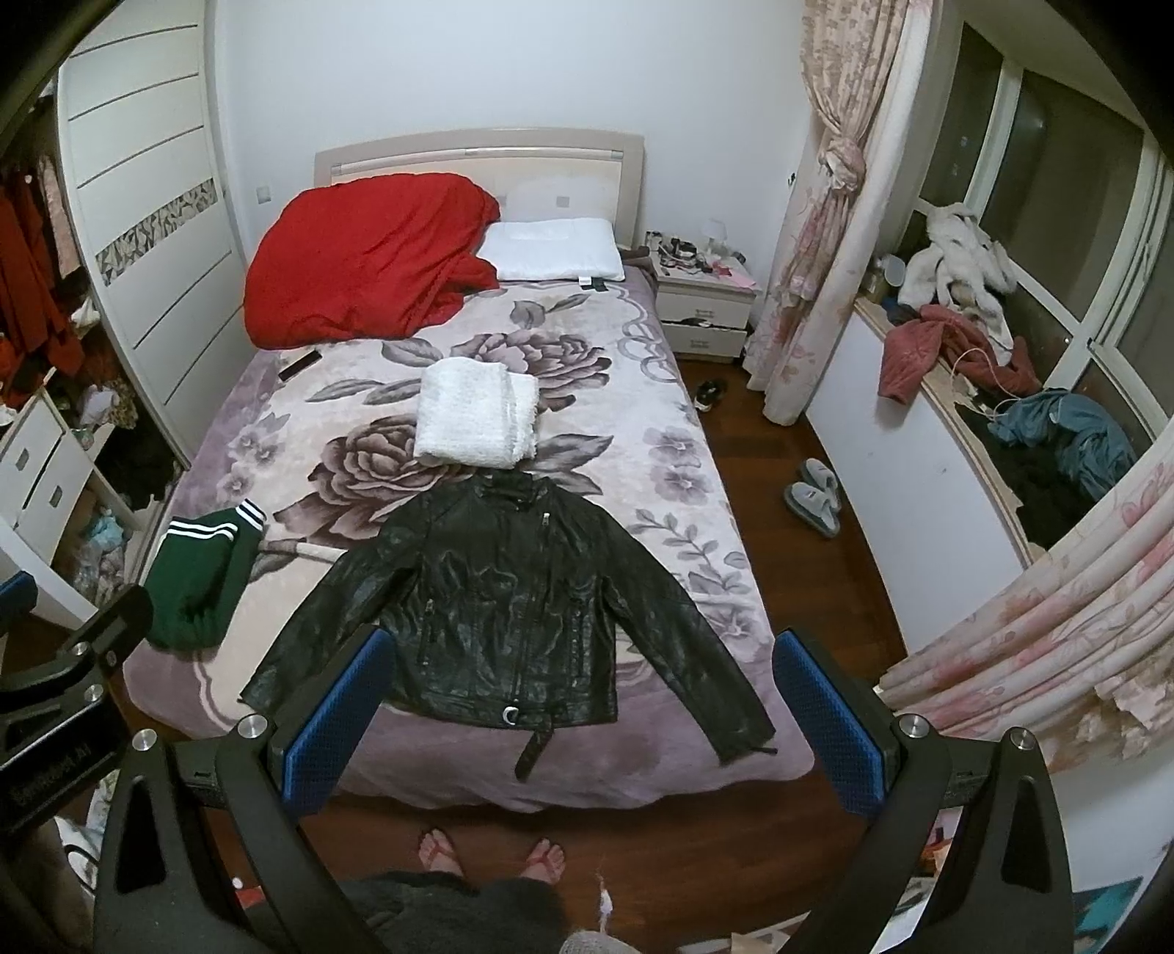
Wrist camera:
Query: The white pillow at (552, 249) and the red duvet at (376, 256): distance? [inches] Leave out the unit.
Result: 26.4
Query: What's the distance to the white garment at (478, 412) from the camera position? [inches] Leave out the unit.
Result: 37.2
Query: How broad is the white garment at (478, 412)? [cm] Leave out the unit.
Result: 26.6
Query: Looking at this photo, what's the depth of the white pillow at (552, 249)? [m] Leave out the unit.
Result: 1.550
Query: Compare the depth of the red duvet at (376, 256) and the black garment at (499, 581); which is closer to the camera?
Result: black garment
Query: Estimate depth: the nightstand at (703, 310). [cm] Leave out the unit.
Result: 185.3
